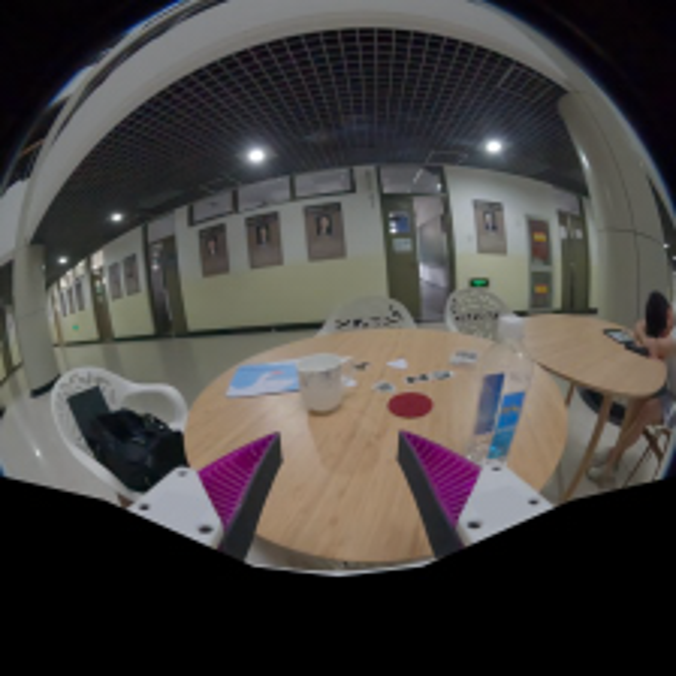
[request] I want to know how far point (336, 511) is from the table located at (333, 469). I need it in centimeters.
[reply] 8
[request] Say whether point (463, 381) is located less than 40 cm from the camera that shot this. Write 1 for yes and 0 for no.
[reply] 0
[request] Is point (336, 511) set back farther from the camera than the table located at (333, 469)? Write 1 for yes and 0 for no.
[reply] 0
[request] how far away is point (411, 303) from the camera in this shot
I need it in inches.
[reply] 157
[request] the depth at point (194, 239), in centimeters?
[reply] 368
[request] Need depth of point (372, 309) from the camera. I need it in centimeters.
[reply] 163
